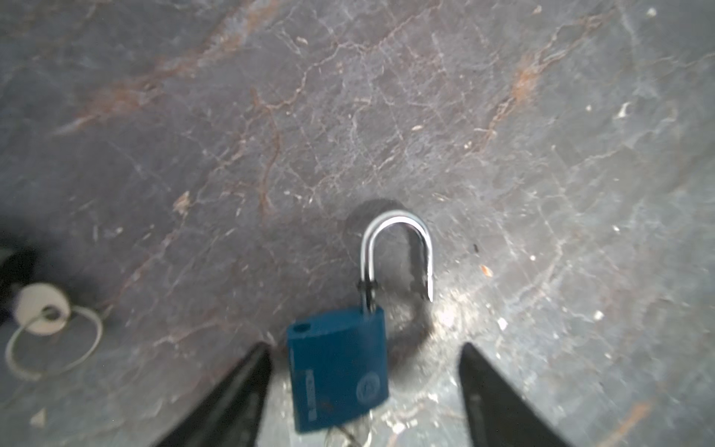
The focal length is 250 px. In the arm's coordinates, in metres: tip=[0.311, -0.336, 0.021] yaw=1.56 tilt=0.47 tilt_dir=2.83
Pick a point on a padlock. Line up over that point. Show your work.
Padlock: pixel (336, 371)
Spot straight below the gripper: (359, 360)
Error right in the image ≈ -0.009 m
Error up in the image ≈ 0.000 m
Image right, in the arm's axes = (cos(yaw), sin(yaw)) = (cos(1.56), sin(1.56)) = (0.011, 1.000)
Image up, in the arm's axes = (-sin(yaw), cos(yaw)) = (-1.000, 0.011)
Move = error right * image right + error up * image up = -0.009 * (0.011, 1.000) + 0.000 * (-1.000, 0.011) = (0.000, -0.009) m
Goal = tip + move = (0.311, -0.336) + (0.000, -0.009) = (0.311, -0.345) m
Distance to move = sqrt(0.000^2 + (-0.009)^2) = 0.009 m
Lined up already (within 0.02 m)? 0.009 < 0.02, so yes
